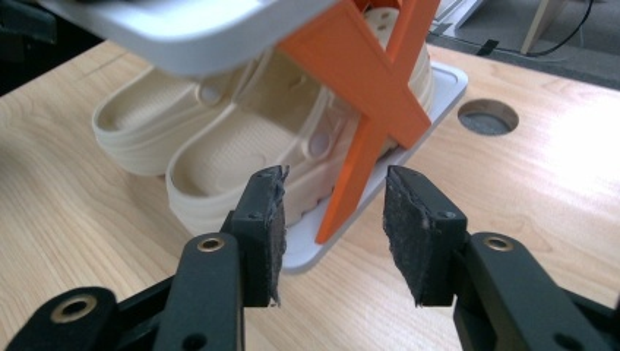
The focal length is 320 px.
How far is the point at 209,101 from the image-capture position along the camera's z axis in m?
0.26

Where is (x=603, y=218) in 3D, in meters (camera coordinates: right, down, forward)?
(0.197, 0.029, 0.212)

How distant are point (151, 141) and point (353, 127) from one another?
6.33 inches

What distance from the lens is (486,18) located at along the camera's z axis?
1558 millimetres

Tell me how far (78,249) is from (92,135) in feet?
0.50

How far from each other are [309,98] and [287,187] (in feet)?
0.34

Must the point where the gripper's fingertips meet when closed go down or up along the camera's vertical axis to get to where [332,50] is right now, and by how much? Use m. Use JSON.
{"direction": "up", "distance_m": 0.055}

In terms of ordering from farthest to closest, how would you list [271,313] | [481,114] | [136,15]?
1. [481,114]
2. [271,313]
3. [136,15]

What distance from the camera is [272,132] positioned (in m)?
0.25

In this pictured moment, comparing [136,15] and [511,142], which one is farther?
[511,142]

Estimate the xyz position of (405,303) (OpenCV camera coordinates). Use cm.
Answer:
(6.0, 8.0, 19.9)

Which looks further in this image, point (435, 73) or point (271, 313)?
point (435, 73)

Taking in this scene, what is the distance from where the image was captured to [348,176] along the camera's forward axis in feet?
0.64

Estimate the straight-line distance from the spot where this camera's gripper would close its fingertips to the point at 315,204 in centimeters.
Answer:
12.2

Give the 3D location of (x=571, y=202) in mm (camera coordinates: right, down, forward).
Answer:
(185, 19, 223)

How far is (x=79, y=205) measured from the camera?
0.966 ft

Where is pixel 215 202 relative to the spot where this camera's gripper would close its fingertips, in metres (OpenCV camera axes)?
(-0.064, 0.010, 0.075)

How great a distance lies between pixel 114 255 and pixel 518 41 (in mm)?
1701

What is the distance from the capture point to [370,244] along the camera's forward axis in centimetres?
22.6

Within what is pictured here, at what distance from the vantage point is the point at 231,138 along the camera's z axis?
243mm

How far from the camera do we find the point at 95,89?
1.382ft

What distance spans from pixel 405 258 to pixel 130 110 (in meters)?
0.29

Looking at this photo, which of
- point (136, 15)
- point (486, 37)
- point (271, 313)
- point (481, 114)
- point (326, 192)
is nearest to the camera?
point (136, 15)

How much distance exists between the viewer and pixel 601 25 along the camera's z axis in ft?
4.52

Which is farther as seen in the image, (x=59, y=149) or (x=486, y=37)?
(x=486, y=37)

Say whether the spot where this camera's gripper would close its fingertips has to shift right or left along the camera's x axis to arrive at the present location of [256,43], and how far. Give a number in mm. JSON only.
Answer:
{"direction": "left", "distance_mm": 25}

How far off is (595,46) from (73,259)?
181.7 centimetres
